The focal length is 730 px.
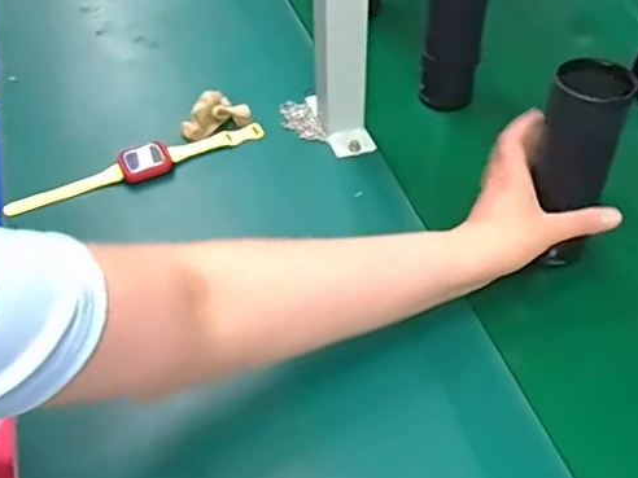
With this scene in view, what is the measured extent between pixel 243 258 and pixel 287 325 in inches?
2.11

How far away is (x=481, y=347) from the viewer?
520 mm

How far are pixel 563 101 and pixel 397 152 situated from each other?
280 mm

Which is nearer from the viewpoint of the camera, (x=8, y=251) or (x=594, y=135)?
(x=8, y=251)

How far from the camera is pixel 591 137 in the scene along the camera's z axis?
51.3 cm

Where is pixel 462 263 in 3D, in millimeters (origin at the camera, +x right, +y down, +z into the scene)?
(100, 17, 511)

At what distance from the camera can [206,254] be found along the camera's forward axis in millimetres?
426

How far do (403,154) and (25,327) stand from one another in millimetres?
507

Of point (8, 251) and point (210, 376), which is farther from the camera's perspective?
point (210, 376)

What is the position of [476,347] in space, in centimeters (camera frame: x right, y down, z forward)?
(11.2, 7.7, 52.1)

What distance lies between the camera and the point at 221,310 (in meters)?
0.428

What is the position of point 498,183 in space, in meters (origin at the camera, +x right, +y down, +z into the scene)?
(0.135, -0.042, 0.550)

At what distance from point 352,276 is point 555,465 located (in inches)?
6.97

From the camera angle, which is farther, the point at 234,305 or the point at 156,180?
the point at 156,180

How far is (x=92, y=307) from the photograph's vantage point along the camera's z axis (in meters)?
0.339

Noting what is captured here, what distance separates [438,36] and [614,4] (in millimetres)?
408

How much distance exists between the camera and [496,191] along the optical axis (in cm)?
54.6

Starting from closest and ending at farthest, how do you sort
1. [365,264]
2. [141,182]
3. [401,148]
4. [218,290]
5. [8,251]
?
[8,251], [218,290], [365,264], [141,182], [401,148]

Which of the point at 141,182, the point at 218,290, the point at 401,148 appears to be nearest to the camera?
the point at 218,290

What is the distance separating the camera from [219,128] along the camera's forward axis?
699 mm

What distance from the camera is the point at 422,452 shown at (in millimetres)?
500

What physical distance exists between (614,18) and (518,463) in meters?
0.708

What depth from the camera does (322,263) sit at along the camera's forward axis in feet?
1.540
